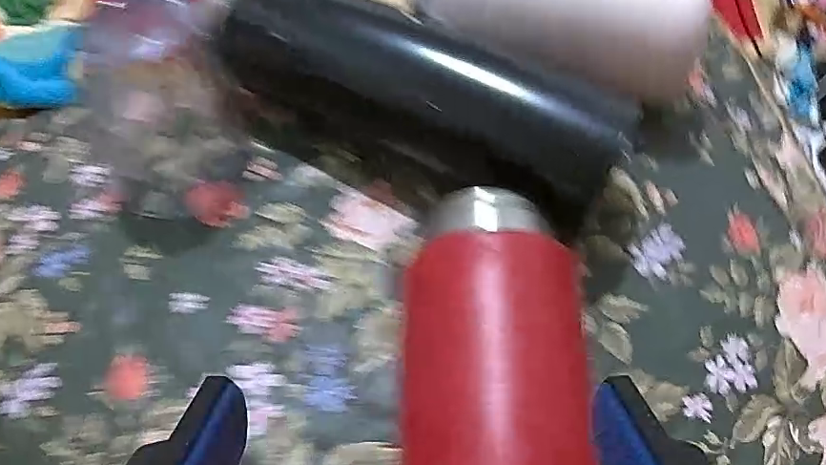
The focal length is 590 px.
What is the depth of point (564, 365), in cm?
15.8
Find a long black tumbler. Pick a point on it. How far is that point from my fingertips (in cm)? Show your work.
Where the fingertips would meet: pixel (418, 389), depth: about 13.1 cm
Long black tumbler: pixel (420, 89), depth: about 22.0 cm
Ahead = object depth - fingertip depth = 22.0 - 13.1 = 8.9 cm
Right of the fingertips: about 0.0 cm
Down from the fingertips: about -9.1 cm
Distance = sqrt(ahead^2 + right^2 + down^2) = sqrt(8.9^2 + 0.0^2 + (-9.1)^2) = 12.7 cm
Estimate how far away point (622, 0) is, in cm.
23.5
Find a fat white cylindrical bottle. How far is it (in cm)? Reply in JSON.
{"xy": [561, 3], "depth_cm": 24.1}
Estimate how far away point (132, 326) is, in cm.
21.8
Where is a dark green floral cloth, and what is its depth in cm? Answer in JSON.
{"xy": [57, 327], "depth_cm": 21.6}
